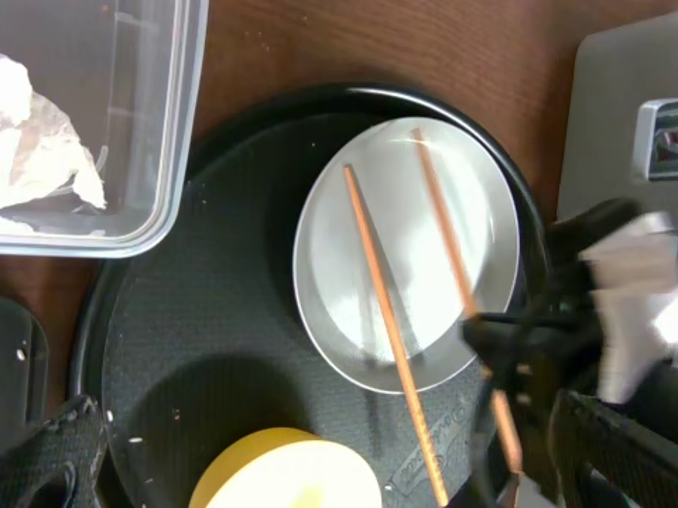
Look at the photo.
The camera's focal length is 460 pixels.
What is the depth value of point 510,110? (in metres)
0.382 m
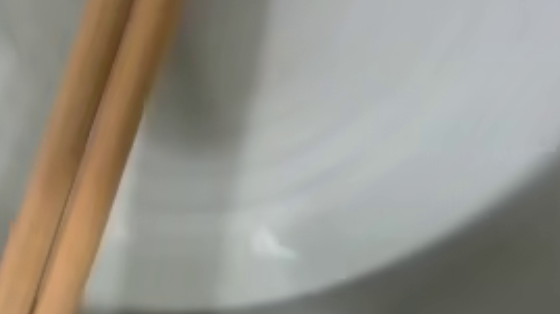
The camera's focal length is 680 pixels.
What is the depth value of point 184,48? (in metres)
0.130 m
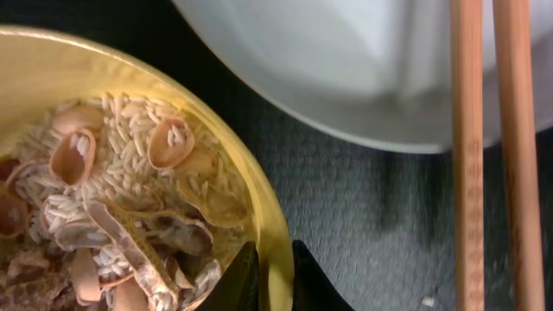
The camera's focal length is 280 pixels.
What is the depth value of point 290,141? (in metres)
0.122 m
